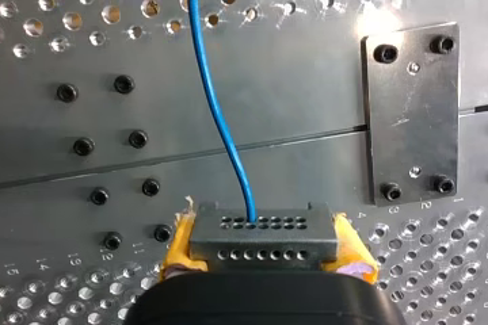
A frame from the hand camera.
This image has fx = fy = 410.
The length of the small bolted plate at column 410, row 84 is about 10 cm.
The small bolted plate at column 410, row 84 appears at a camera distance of 22 cm.
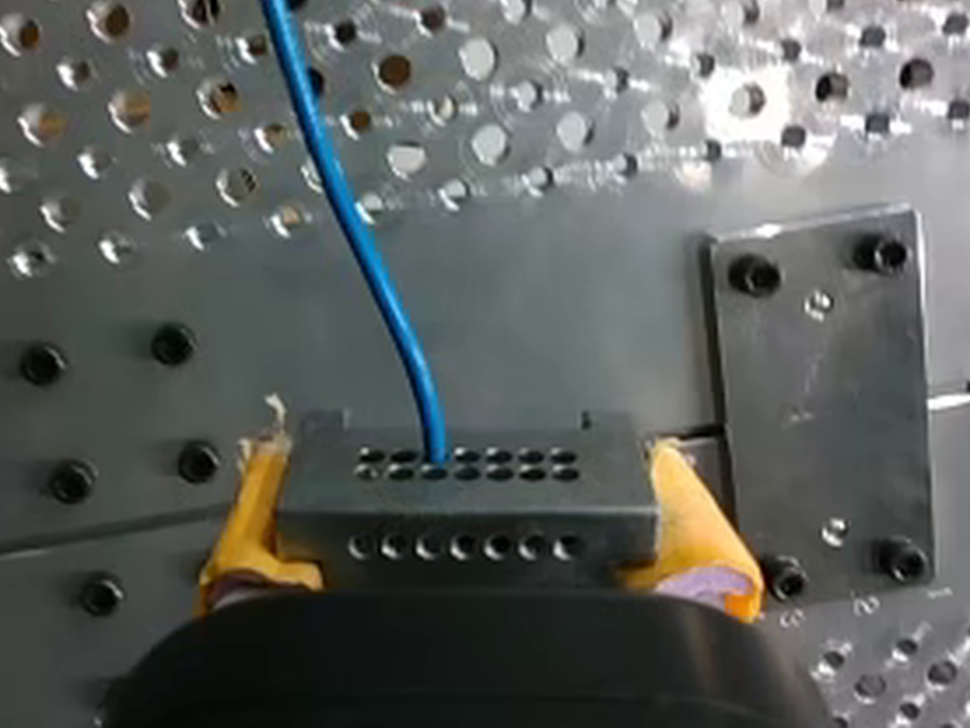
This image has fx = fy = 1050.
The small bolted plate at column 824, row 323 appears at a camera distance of 25 cm.
